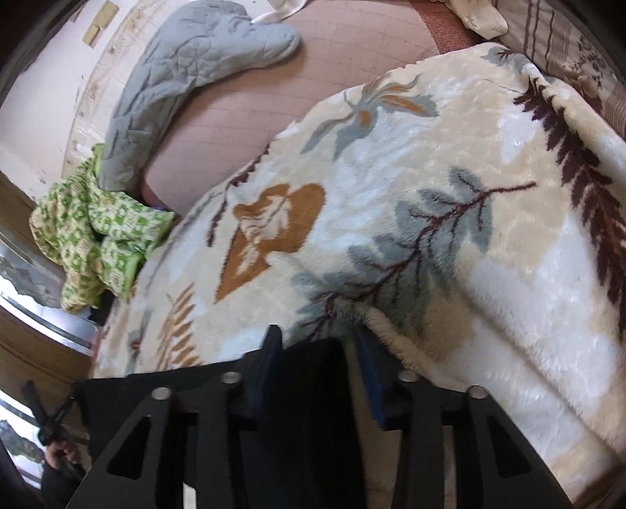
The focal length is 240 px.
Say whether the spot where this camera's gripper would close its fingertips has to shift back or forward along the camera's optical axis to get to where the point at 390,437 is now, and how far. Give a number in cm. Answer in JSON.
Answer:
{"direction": "back", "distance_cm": 4.0}

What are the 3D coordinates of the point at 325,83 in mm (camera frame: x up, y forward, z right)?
(272, 278, 9)

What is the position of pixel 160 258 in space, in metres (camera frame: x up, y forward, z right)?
(0.022, 0.393, -0.306)

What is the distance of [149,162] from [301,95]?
0.35 m

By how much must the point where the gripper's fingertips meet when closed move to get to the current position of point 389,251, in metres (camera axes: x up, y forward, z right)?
(0.046, 0.005, 0.039)

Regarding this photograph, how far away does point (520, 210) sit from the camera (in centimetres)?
8.9

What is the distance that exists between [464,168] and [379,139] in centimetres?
8.7

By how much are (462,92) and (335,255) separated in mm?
202

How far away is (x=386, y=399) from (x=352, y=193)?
14.4 cm

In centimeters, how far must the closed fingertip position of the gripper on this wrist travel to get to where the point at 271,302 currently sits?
5.9

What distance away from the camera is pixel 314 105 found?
30.4 cm

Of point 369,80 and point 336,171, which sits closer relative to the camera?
point 336,171

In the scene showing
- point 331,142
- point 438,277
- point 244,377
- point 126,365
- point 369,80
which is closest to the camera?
point 244,377

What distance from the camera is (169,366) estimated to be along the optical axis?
217 mm

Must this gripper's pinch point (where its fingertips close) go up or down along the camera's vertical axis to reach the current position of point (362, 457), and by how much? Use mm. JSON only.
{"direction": "down", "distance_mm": 54}

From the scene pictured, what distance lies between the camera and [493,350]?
3.11 inches

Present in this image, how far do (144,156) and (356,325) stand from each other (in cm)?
52.6

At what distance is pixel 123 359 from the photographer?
319 millimetres

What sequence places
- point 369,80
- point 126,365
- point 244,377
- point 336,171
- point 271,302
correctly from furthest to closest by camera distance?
point 126,365
point 369,80
point 336,171
point 271,302
point 244,377

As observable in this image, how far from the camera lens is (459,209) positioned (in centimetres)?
11.0

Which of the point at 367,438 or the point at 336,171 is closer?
the point at 367,438

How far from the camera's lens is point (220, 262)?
0.24 meters

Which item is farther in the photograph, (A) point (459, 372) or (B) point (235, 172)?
(B) point (235, 172)

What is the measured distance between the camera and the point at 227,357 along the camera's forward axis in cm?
17.4

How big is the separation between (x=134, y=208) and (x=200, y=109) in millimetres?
253

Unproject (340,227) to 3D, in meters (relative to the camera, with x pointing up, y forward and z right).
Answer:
(0.029, 0.166, 0.015)

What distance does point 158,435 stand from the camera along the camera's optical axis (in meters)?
0.04
